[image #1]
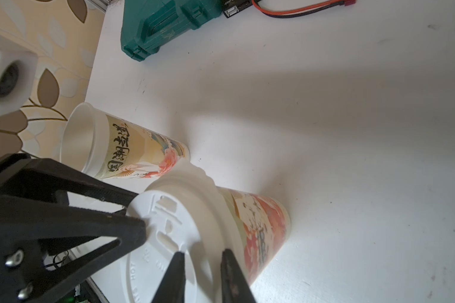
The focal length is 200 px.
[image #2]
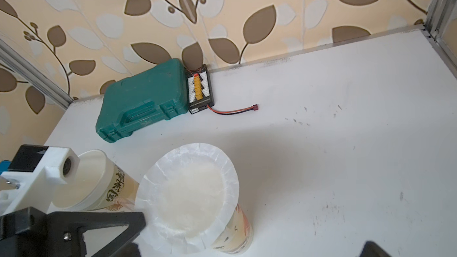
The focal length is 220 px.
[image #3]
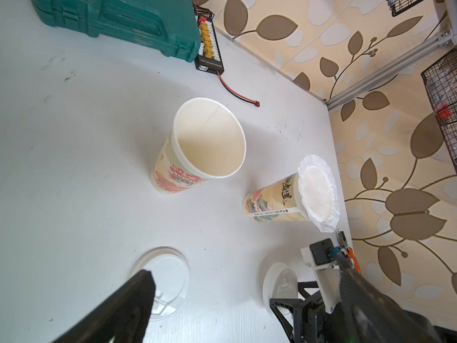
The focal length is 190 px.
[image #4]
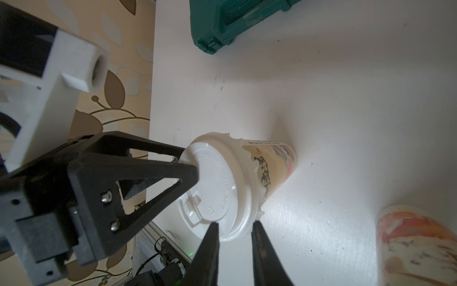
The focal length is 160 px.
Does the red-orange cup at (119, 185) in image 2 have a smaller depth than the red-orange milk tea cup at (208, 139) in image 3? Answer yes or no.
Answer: no
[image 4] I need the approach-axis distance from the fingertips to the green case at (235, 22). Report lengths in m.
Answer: about 0.281 m
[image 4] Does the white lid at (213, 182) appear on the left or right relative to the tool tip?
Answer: left
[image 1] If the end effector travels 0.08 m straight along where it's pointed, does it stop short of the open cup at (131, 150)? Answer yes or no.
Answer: yes
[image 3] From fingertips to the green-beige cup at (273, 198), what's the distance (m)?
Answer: about 0.241 m
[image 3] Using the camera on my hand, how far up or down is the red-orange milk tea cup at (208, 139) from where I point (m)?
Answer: 0.004 m up
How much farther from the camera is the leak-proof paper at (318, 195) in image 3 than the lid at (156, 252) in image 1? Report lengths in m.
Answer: 0.175 m
